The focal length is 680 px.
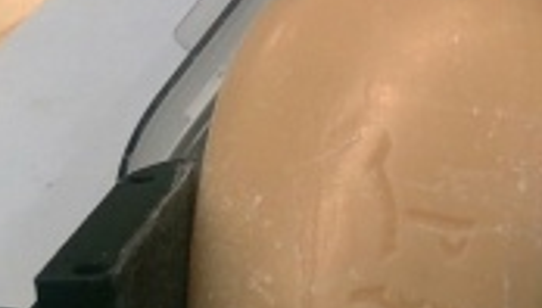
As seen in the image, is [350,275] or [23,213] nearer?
[350,275]

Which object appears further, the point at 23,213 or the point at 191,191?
the point at 23,213

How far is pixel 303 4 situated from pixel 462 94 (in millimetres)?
27

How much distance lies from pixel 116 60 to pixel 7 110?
4.2 cm

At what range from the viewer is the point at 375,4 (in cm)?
9.4

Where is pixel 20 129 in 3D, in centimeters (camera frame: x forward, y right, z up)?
(24.9, -8.6, 0.8)

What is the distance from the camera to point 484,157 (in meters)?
0.083

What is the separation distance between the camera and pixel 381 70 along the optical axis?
0.088 metres

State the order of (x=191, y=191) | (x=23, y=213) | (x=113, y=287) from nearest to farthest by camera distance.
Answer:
1. (x=113, y=287)
2. (x=191, y=191)
3. (x=23, y=213)

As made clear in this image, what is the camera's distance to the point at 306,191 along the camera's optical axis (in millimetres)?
84

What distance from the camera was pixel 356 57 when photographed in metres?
0.090

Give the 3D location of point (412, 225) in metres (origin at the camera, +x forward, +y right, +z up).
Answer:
(0.080, 0.017, -0.009)

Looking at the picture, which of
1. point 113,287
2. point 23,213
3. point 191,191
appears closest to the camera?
point 113,287

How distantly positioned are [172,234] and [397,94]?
1.37 inches

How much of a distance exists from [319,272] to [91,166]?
17.2 centimetres

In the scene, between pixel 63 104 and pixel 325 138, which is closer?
pixel 325 138

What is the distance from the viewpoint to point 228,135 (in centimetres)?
9.4

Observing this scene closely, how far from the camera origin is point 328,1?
0.317ft

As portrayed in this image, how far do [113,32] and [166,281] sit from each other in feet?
0.599

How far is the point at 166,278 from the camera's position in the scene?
89 mm

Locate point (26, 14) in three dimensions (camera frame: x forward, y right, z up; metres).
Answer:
(0.291, -0.096, 0.055)

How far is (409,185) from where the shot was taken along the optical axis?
0.267 feet
